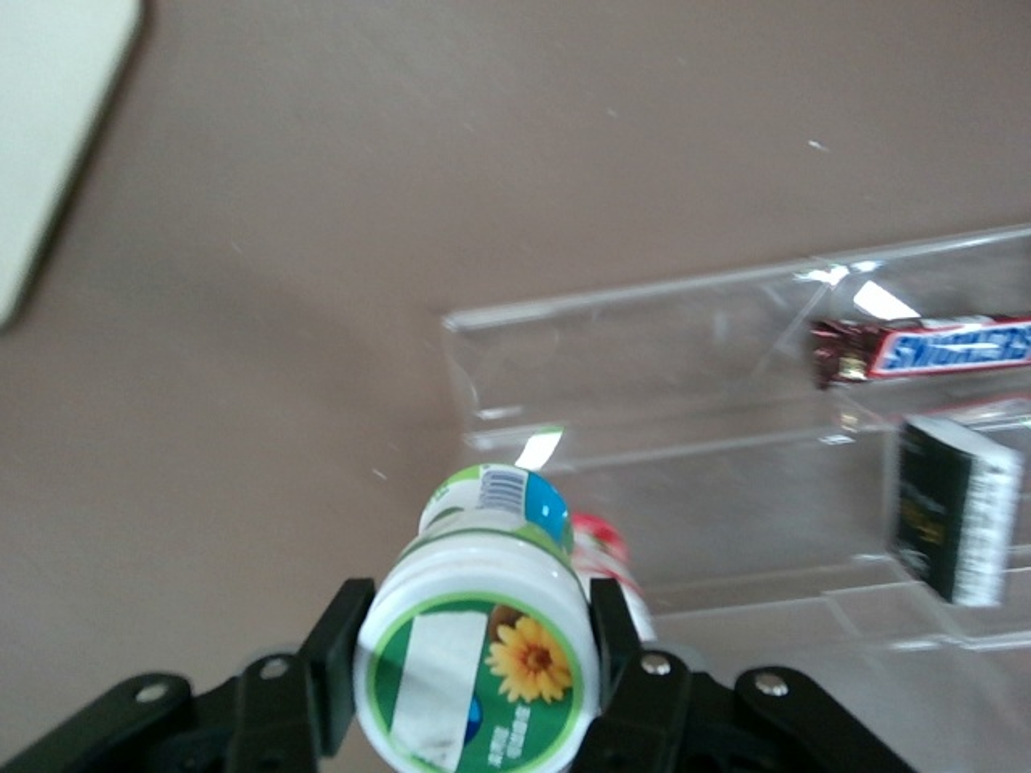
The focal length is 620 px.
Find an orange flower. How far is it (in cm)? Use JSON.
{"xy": [532, 661], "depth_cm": 12.9}
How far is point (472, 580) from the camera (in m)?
0.129
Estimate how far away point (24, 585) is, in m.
0.459
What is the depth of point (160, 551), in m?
0.449
